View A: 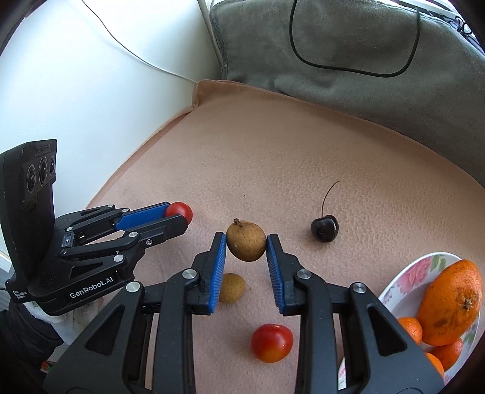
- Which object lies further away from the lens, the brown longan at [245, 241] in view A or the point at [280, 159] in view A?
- the point at [280, 159] in view A
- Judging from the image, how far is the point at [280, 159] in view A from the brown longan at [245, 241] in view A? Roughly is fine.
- approx. 0.14 m
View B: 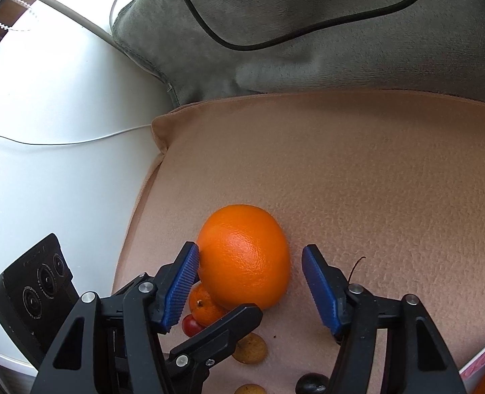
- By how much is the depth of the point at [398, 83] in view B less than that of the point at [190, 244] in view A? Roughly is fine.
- 0.08 m
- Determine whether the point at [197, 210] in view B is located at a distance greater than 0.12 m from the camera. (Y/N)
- Y
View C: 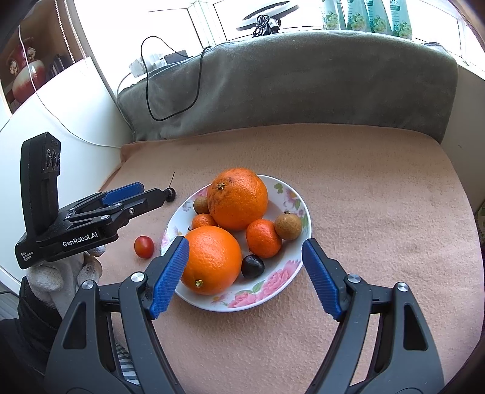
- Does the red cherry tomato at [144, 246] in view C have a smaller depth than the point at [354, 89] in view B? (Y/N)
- N
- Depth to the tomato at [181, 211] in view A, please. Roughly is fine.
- approx. 0.16 m
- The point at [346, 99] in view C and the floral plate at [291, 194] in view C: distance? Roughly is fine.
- approx. 0.21 m
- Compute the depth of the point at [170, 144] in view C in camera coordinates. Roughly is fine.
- approx. 0.47 m
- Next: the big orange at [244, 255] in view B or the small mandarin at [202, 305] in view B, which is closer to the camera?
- the big orange
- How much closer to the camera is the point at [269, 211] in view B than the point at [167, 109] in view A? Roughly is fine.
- 0.14 m
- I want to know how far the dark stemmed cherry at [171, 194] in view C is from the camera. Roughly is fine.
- approx. 0.31 m
